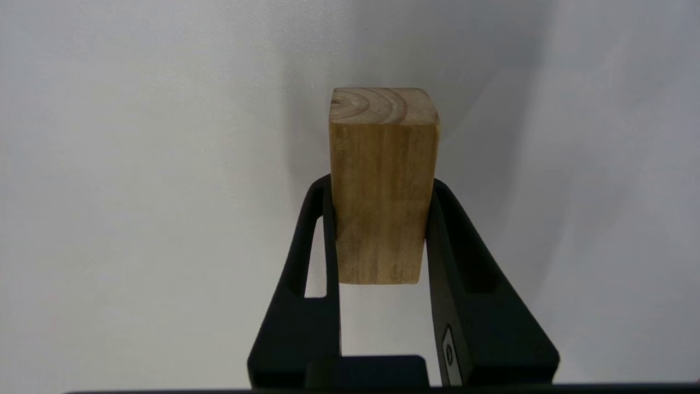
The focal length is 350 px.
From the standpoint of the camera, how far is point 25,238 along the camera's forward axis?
17.0 centimetres

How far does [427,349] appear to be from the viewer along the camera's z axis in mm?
194

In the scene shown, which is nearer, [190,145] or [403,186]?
[403,186]

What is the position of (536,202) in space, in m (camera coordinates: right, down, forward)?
(0.074, 0.001, 0.143)

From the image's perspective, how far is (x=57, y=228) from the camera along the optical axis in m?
0.165

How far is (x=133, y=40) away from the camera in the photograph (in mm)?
120

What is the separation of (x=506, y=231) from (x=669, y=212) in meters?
0.064

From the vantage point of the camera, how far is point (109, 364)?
222 millimetres

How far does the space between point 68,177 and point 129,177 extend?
0.028 metres

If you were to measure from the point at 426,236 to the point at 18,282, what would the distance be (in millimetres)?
217

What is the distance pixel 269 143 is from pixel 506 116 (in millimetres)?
89

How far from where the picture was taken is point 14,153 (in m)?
0.146

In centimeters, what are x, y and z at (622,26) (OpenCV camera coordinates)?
(8.4, -5.5, 11.0)

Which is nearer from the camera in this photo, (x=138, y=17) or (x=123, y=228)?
(x=138, y=17)

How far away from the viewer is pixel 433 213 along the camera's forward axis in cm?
10.3

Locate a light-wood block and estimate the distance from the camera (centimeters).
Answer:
(381, 186), 10.1 centimeters

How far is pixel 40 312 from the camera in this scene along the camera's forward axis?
0.650 ft
